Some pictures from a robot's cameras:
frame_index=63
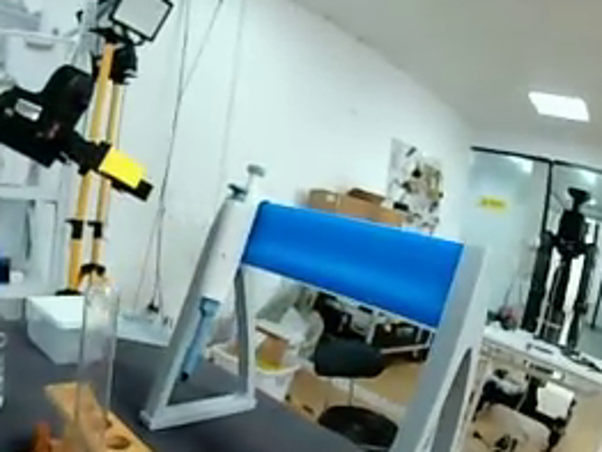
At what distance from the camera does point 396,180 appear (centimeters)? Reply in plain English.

I'd estimate 473 cm.

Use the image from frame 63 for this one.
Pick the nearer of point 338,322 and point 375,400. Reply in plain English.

Point 375,400, it seems.

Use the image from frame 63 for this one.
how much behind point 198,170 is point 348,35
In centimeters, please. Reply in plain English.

101 cm, approximately.

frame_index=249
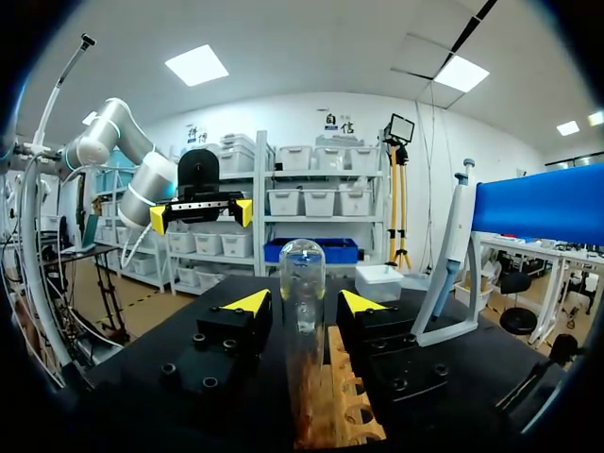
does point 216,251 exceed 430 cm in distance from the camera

No

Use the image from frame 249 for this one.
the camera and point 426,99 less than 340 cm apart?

Yes

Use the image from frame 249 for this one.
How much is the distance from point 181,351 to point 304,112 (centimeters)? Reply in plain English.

Looks like 264 cm.

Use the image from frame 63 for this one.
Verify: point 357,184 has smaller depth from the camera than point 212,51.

No

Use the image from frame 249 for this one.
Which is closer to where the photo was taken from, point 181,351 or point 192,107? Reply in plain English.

Point 181,351 sits closer.

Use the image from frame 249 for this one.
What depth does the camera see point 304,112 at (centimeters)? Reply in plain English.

230 cm or so.

